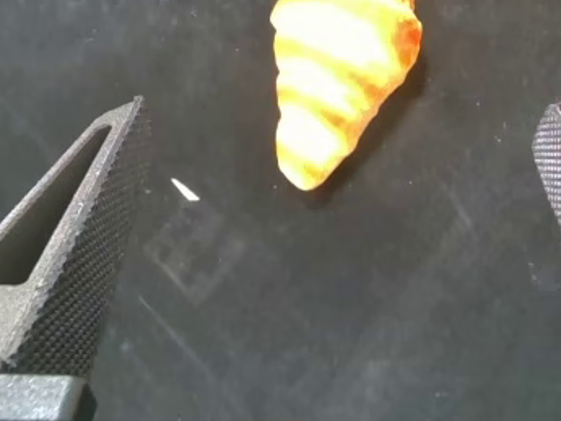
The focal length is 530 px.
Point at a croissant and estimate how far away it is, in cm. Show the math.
Location: (340, 60)
Endpoints: (275, 64), (416, 58)
Apparent size = sqrt((416 - 275)^2 + (64 - 58)^2) = 141 px
Actual size: about 7.7 cm
Depth = focal length * actual size / apparent size = 530 * 7.7 / 141 = 28.9 cm
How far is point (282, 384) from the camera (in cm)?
27.6
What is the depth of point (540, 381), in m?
0.246
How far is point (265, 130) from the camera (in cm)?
31.6
